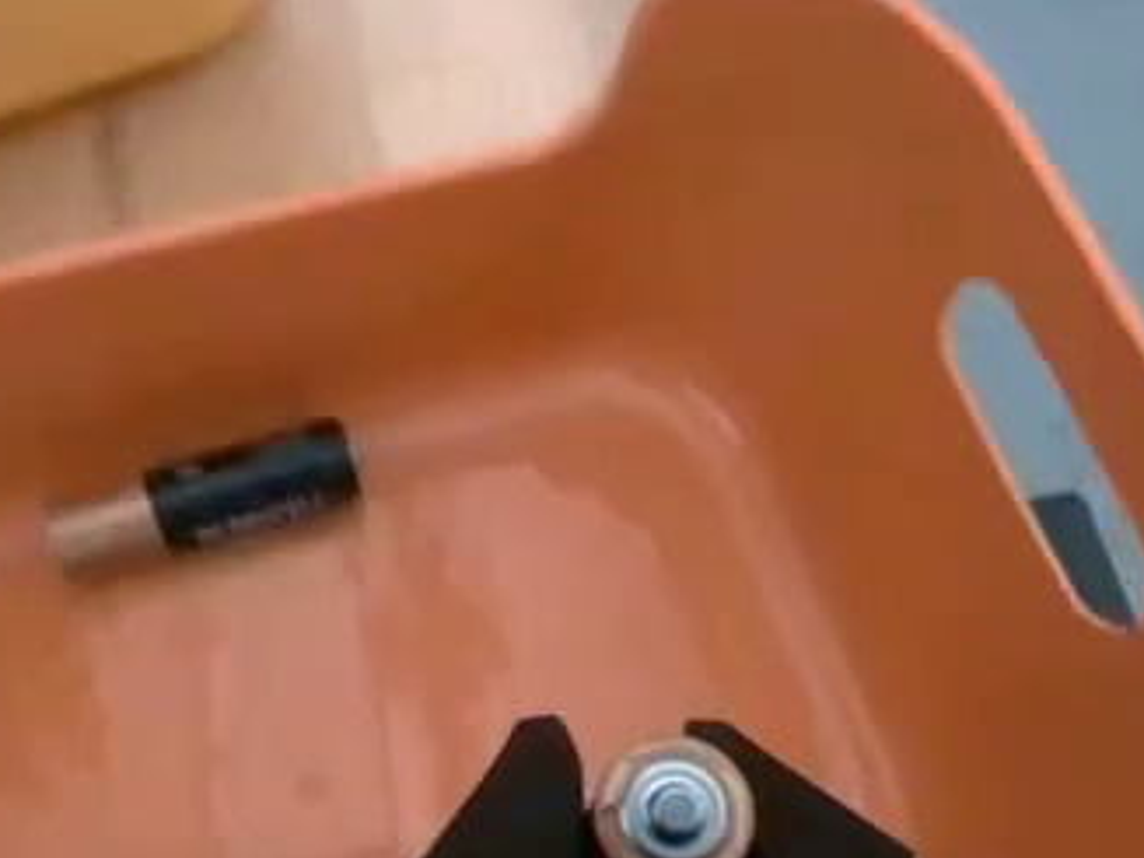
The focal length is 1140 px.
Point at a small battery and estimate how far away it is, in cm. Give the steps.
Position in the image: (267, 485)
Edges: (51, 546), (353, 458)
Size in the image = sqrt((353 - 51)**2 + (546 - 458)**2) = 315 px
Physical size ~ 4.8 cm
Distance = focal length * physical size / size in the image = 1140 * 4.8 / 315 = 17.4 cm
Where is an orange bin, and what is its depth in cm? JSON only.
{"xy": [694, 523], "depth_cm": 18.5}
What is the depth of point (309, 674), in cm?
17.3
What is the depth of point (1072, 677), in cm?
13.5
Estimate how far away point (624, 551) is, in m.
0.183
